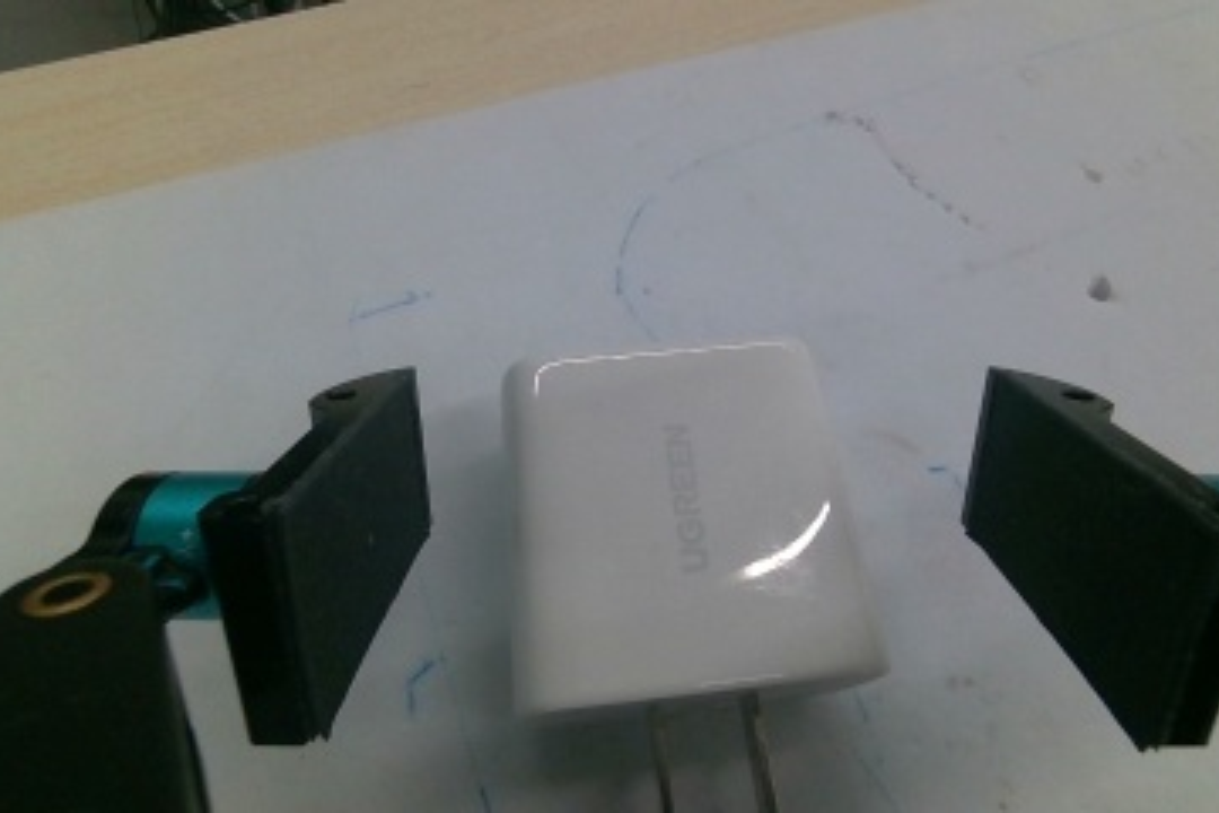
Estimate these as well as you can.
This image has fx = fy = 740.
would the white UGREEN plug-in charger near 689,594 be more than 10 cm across nope
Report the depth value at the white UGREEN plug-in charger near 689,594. 9.7 cm
